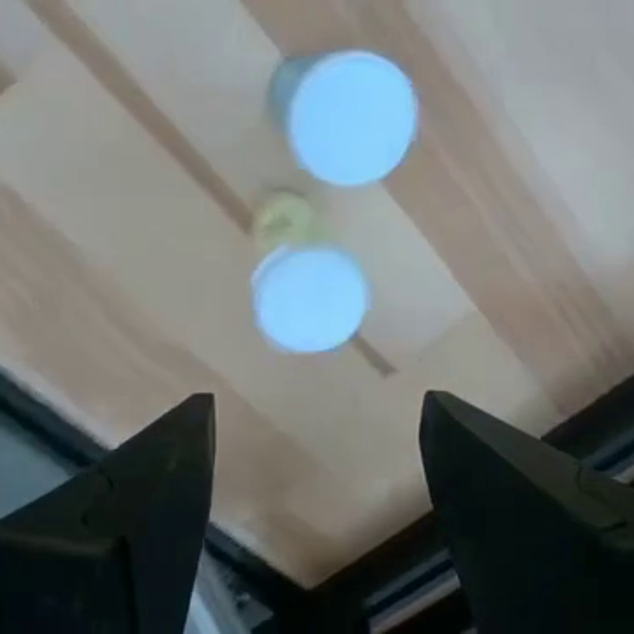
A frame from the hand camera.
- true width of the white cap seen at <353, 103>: 2.7 centimetres
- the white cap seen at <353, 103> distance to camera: 11.5 centimetres
